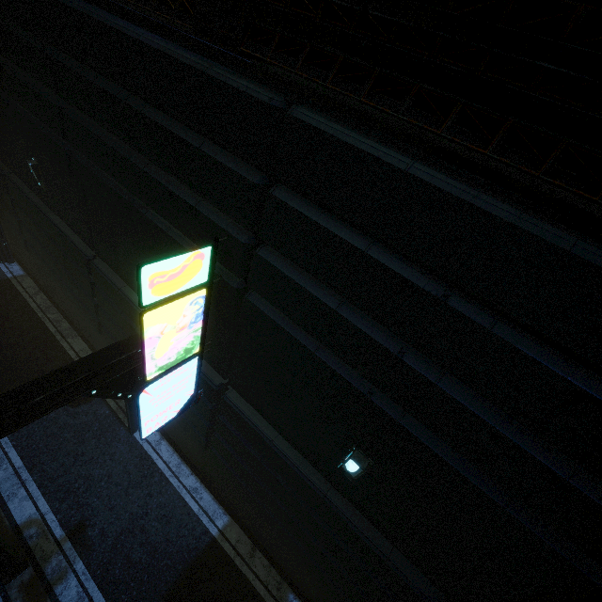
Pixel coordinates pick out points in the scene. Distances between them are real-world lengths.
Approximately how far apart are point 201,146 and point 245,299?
245 centimetres

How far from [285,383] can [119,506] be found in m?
8.39

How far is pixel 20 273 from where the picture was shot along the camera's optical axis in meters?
15.3

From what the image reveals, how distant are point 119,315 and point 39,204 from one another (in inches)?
204

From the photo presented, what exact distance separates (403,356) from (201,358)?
443 centimetres

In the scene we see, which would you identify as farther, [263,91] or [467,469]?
[467,469]

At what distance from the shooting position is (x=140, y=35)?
442 centimetres

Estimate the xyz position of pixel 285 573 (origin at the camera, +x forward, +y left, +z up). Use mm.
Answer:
(9602, 495, -8686)

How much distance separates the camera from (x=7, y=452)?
9828 mm

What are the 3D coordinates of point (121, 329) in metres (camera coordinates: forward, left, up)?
(9.84, 5.86, -0.94)

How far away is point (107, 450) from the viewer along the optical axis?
10688 mm

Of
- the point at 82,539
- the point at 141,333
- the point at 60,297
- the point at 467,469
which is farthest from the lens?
the point at 60,297

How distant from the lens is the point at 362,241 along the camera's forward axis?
3.54 metres

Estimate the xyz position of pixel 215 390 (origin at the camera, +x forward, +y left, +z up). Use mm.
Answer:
(7281, 2059, -2173)

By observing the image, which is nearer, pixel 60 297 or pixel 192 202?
pixel 192 202

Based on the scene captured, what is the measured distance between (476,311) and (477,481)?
231 cm

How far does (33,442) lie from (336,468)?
1084cm

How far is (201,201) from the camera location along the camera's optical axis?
16.8 feet

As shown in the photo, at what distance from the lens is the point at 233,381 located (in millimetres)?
6957

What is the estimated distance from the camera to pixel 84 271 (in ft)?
32.6

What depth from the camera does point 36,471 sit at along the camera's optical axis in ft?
31.8

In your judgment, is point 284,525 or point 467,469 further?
point 284,525

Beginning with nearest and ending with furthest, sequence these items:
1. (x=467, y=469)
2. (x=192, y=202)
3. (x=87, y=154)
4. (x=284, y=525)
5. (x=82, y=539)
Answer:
1. (x=467, y=469)
2. (x=192, y=202)
3. (x=87, y=154)
4. (x=284, y=525)
5. (x=82, y=539)
